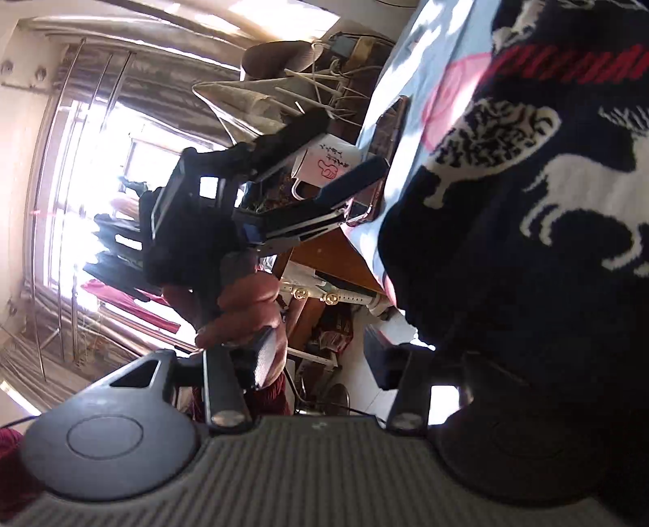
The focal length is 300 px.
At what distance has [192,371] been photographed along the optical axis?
77mm

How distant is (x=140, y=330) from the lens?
2.550 metres

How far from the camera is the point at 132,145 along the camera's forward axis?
224.7cm

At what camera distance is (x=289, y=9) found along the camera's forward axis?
57.3cm

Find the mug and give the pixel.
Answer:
(324, 161)

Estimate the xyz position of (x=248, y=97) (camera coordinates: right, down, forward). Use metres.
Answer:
(-0.162, -0.393, 0.639)

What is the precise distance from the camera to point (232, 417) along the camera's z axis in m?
0.056

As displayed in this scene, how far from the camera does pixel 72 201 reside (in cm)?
215.0

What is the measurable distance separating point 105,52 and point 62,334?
121.11 inches

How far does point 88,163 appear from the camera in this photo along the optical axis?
2.059 meters

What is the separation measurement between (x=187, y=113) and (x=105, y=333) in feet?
7.868

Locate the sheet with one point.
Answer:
(422, 48)

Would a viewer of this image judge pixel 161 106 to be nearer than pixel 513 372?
No

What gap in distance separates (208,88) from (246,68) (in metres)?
0.119

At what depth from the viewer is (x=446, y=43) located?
194mm

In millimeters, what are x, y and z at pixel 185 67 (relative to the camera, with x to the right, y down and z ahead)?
(-1126, -1668, 2040)

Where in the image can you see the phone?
[385,134]

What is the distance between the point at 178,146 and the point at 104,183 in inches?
32.23

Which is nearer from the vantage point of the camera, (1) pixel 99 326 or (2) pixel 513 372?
(2) pixel 513 372

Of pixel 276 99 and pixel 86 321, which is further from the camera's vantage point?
pixel 86 321
